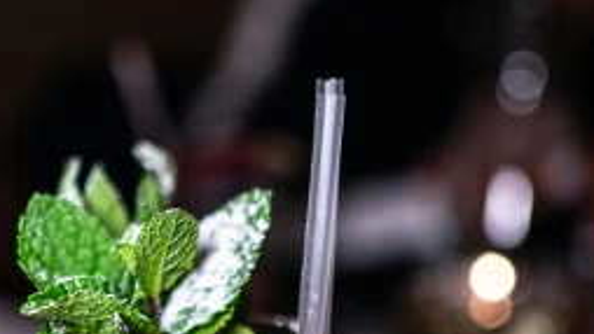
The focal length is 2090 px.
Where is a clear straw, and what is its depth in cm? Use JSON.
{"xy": [321, 225], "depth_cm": 49.6}
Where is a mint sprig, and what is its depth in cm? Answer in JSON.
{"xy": [139, 269], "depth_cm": 50.3}
